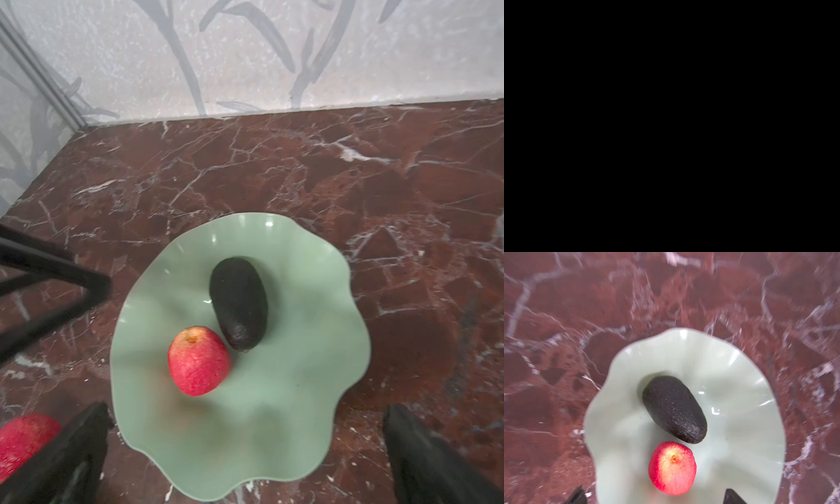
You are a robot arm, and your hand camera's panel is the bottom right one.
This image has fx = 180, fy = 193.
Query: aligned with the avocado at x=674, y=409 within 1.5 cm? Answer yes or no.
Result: No
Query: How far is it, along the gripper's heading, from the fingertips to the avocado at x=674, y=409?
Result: About 11.4 cm
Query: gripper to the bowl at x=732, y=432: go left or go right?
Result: Right
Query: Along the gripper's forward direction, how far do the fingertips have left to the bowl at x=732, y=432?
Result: About 14.2 cm
